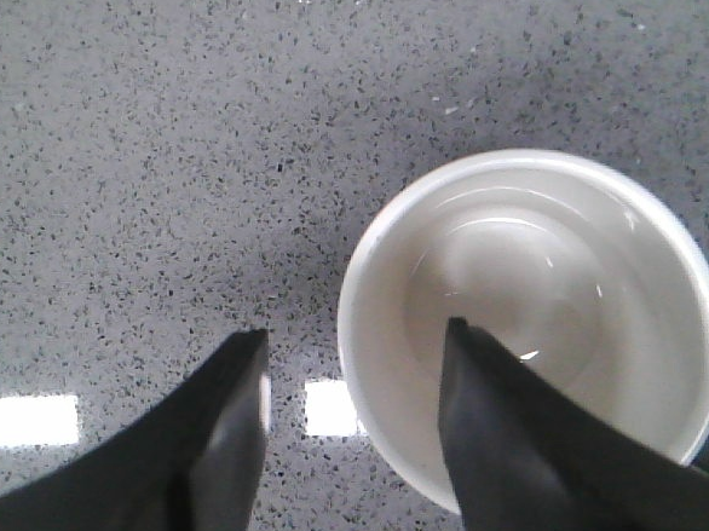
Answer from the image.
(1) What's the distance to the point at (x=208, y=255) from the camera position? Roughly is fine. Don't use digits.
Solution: Twenty-six centimetres.
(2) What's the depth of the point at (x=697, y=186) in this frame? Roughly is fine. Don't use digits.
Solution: Twenty-three centimetres.
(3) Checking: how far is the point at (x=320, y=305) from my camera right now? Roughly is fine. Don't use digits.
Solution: Twenty-five centimetres.
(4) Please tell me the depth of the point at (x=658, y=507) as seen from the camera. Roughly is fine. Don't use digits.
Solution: Six centimetres.
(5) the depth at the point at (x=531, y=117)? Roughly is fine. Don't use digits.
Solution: Twenty-four centimetres.
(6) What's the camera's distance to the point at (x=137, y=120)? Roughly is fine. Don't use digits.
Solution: Twenty-seven centimetres.
